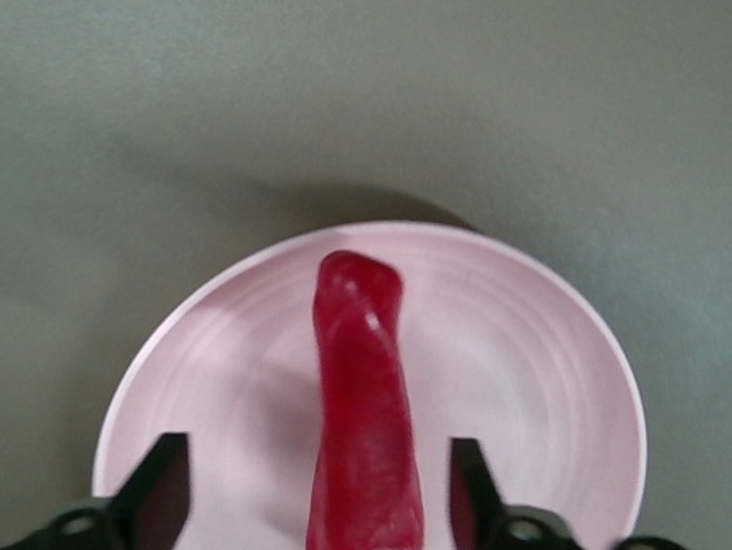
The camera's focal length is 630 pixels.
the point at (12, 319) distance to camera: 22 centimeters
larger camera distance the point at (508, 267) or the point at (547, 544): the point at (508, 267)
straight-line distance the point at (12, 319) to the point at (700, 7): 27 centimeters
the point at (547, 544) to the point at (508, 267) dist: 12 centimeters
the point at (700, 7) depth value: 22 centimeters
